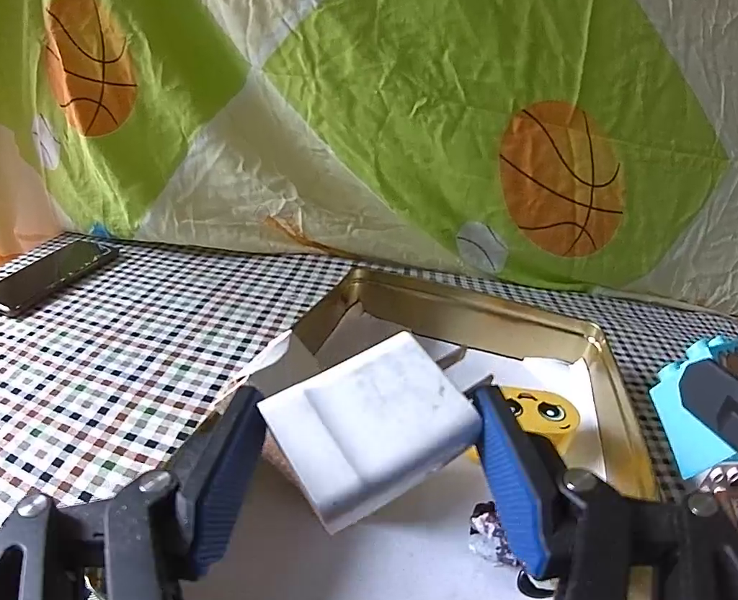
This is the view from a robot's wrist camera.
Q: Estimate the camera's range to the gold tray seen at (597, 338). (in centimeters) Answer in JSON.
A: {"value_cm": 28.7}
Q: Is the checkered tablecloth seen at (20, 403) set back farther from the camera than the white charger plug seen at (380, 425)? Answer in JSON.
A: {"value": true}
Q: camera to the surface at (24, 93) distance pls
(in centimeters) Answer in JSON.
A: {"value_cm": 35.5}
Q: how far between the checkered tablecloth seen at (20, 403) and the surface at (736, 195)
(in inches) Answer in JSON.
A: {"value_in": 28.3}
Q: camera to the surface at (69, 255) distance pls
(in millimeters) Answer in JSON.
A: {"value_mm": 384}
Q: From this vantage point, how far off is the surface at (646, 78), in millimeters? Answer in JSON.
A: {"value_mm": 344}
